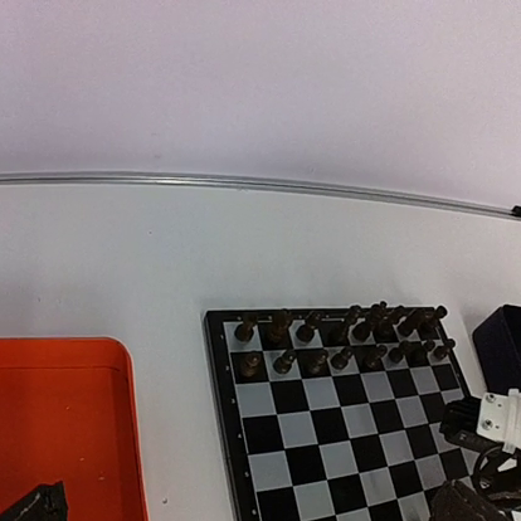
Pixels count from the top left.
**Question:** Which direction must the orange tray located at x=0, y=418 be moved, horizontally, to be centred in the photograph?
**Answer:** right

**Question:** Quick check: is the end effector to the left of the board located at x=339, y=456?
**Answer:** Yes.

